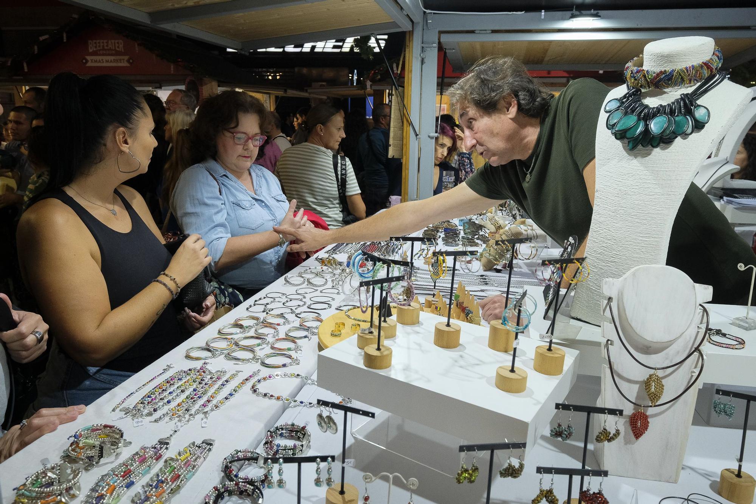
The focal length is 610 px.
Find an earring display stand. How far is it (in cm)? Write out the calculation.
Position in the image: (549, 352)
Edge pixels: (546, 373), (564, 258)
Apparent size = √((564 - 546)² + (373 - 258)²) = 116 px
Real size ≈ 17.1 cm
Distance from the camera = focal length · real size / apparent size = 610 · 17.1 / 116 = 89.9 cm
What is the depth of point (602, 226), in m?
1.040
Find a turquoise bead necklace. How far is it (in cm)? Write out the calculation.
Position in the image: (658, 115)
Edge pixels: (607, 127), (723, 79)
Apparent size = √((723 - 607)² + (127 - 79)²) = 126 px
Real size ≈ 20.4 cm
Distance from the camera = focal length · real size / apparent size = 610 · 20.4 / 126 = 98.8 cm
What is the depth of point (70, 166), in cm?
129.2
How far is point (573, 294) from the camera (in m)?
1.092
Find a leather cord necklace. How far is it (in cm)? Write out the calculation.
Position in the image: (653, 378)
Edge pixels: (630, 427), (698, 305)
Apparent size = √((698 - 630)² + (427 - 305)²) = 140 px
Real size ≈ 21.2 cm
Distance from the camera = focal length · real size / apparent size = 610 · 21.2 / 140 = 92.4 cm
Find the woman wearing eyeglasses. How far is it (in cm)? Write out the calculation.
Position in the image: (234, 193)
Edge pixels: (216, 95), (252, 293)
Apparent size = √((252 - 216)² + (293 - 95)²) = 201 px
Real size ≈ 62.5 cm
Distance from the camera = focal length · real size / apparent size = 610 · 62.5 / 201 = 189.7 cm
